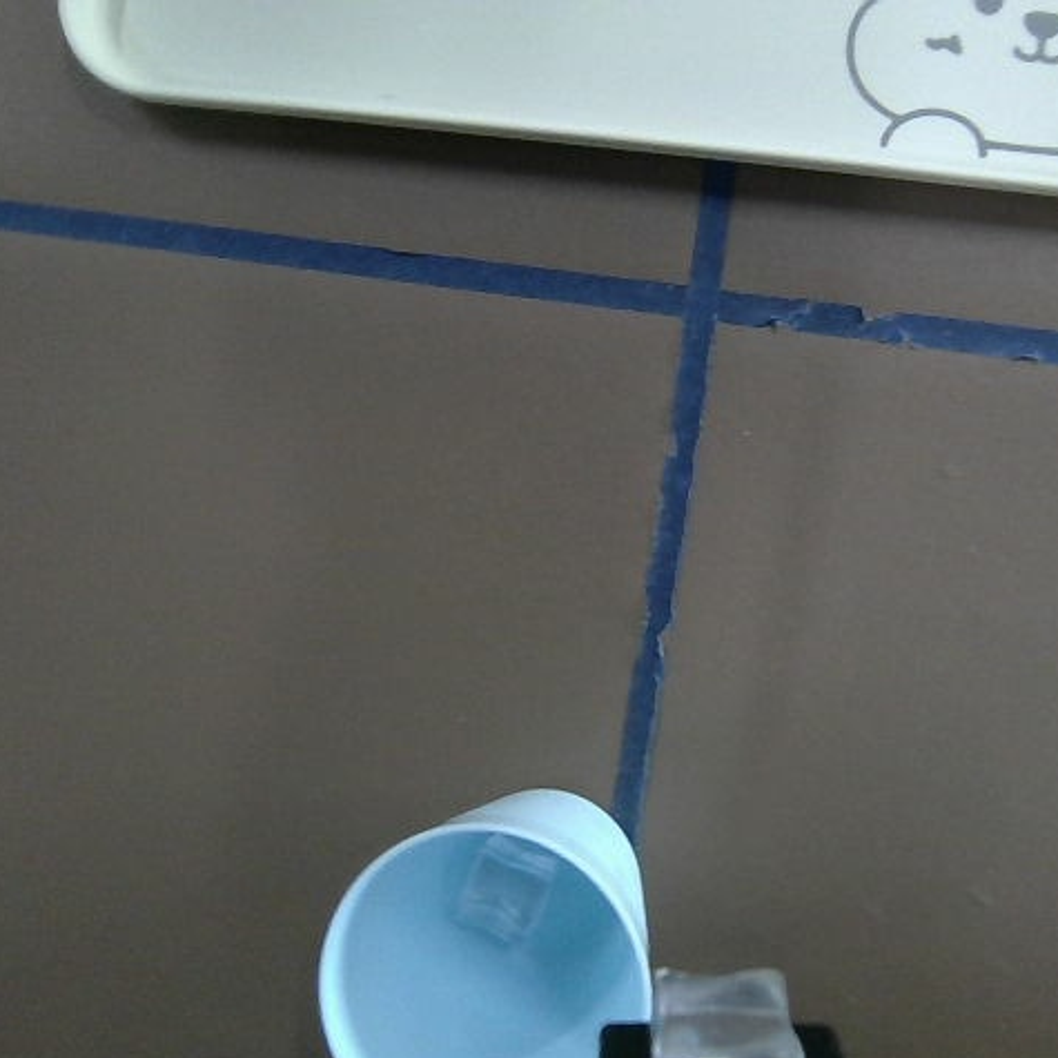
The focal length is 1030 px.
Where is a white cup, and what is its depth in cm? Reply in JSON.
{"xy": [486, 945], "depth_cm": 30.6}
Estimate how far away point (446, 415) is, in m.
0.321
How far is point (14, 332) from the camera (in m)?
0.336
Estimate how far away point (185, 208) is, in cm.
33.0
